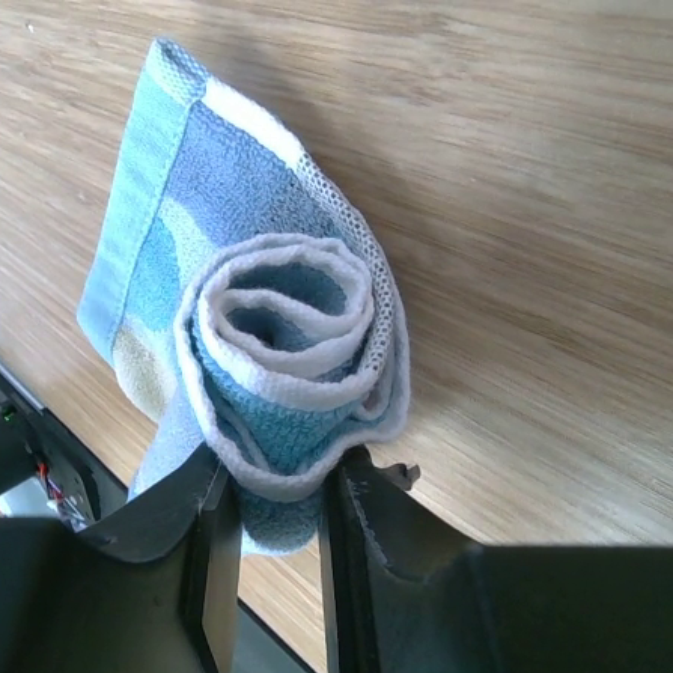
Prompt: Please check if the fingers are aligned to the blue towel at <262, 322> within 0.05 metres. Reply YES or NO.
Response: YES.

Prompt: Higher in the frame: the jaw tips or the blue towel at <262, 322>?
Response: The blue towel at <262, 322>.

